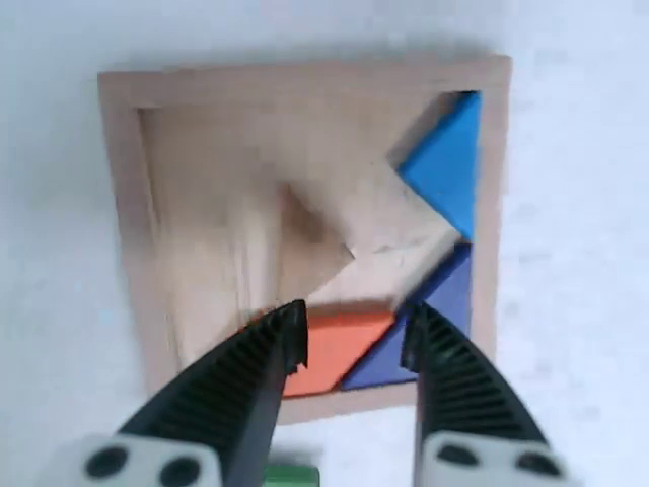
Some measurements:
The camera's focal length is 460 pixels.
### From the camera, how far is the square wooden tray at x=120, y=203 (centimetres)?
I'd say 13.2 centimetres.

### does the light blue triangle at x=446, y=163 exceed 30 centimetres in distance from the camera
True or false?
false

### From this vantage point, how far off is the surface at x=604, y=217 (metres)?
I'd say 0.165 metres.

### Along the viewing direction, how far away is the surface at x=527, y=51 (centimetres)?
I'd say 14.3 centimetres.

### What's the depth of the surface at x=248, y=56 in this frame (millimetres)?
The camera is 131 millimetres from the surface at x=248, y=56.

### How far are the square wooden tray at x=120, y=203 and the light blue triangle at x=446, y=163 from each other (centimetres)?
About 9.7 centimetres apart.

